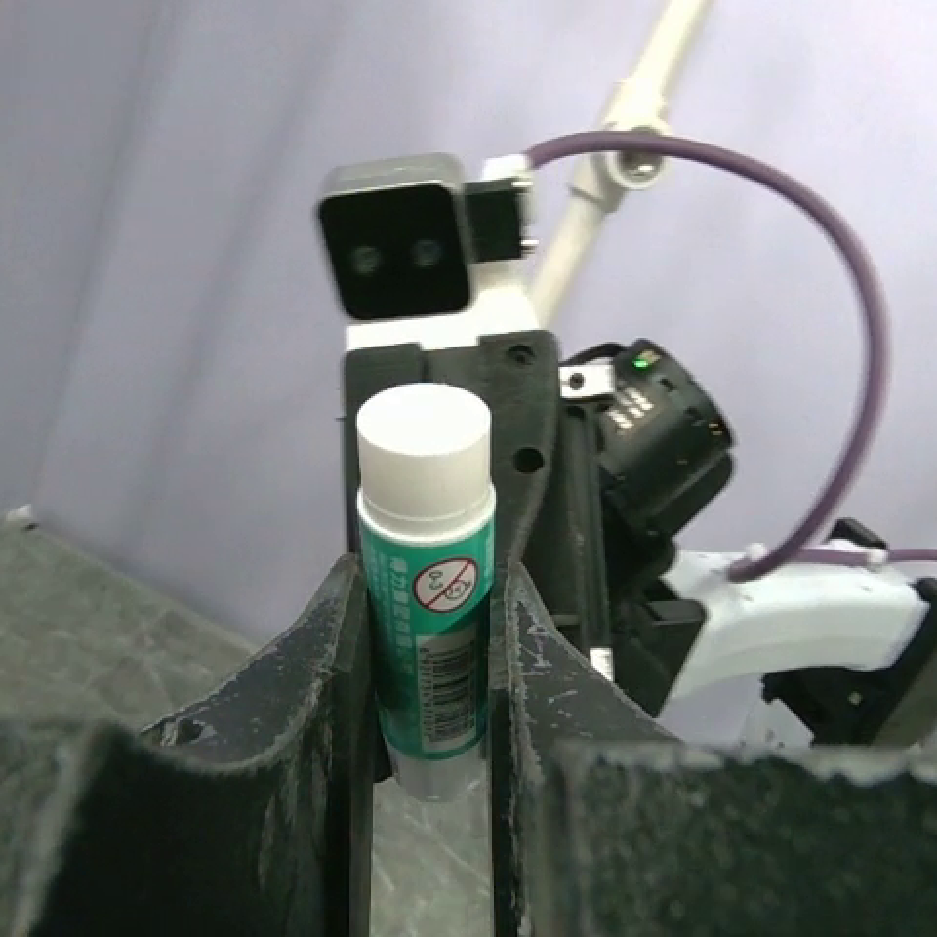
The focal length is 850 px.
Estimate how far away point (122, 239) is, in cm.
87.5
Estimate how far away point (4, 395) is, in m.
0.851
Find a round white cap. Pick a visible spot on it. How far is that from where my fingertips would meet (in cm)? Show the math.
Where the fingertips would meet: at (443, 573), depth ≈ 14.9 cm
Round white cap: at (426, 420), depth ≈ 11.2 cm
Forward = object depth - fingertip depth = 11.2 - 14.9 = -3.7 cm
Right of the fingertips ≈ -0.1 cm
Down from the fingertips ≈ -2.4 cm
Distance = √(forward² + right² + down²) = √((-3.7)² + (-0.1)² + (-2.4)²) = 4.4 cm
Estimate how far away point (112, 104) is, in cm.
80.0
